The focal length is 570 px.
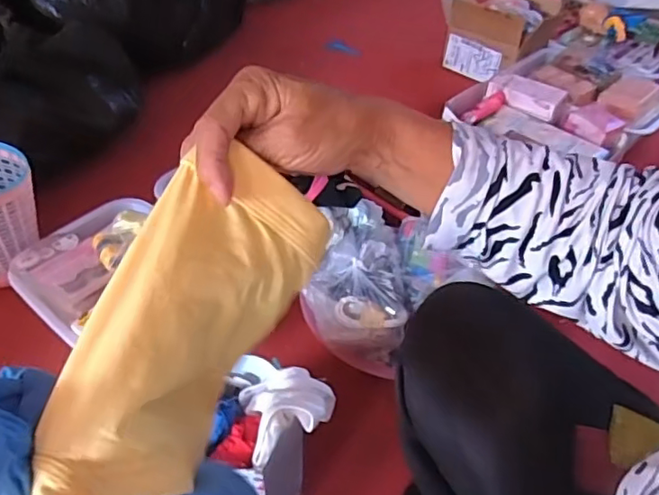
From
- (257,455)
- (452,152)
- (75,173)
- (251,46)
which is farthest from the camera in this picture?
(251,46)

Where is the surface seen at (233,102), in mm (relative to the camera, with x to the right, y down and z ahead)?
(-51, -77, 295)

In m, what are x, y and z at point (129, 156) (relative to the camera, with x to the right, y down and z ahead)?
(-0.368, -0.167, 1.016)

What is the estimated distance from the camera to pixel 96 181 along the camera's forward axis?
99.0 centimetres

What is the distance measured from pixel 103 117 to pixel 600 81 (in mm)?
969

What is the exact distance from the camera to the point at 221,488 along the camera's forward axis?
328 mm

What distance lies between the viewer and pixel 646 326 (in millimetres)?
364

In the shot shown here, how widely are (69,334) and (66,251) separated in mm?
135

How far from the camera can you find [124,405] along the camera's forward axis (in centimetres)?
26.1

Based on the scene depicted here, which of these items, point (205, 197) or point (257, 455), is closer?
point (205, 197)

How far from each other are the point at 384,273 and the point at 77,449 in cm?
45.5

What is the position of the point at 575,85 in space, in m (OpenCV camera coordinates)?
(0.491, -0.325, 1.161)

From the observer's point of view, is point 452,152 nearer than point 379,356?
Yes

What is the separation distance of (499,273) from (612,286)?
6.8 cm

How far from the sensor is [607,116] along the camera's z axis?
1.07 m

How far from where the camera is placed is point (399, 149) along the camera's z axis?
34.9 cm

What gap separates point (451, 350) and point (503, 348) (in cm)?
4.4

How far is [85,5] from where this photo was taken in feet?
3.22

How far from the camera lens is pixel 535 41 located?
1227mm

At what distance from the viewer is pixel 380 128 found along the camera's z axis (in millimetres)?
339

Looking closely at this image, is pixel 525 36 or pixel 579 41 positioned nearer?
pixel 525 36

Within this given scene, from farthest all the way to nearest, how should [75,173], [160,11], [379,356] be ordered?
[160,11] → [75,173] → [379,356]

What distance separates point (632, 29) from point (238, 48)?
0.91m
